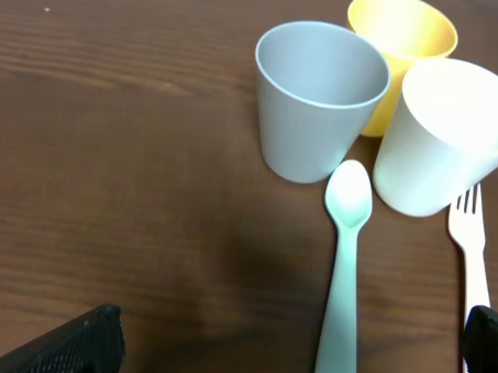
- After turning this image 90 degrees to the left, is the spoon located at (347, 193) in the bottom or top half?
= top
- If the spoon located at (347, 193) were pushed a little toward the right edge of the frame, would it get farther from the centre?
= yes
